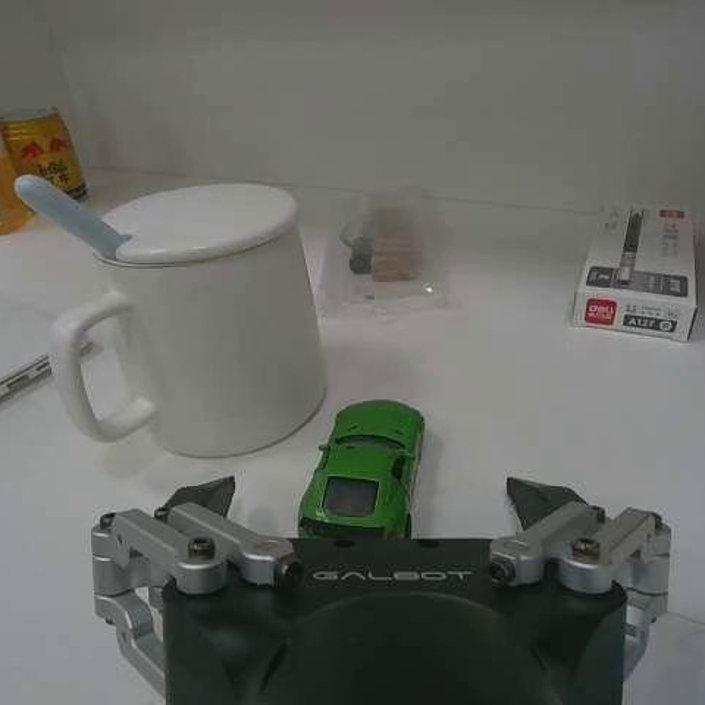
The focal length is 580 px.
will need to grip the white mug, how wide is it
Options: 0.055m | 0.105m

0.105m

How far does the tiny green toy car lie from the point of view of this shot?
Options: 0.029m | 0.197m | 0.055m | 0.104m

0.197m

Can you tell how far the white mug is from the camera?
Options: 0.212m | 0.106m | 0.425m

0.212m

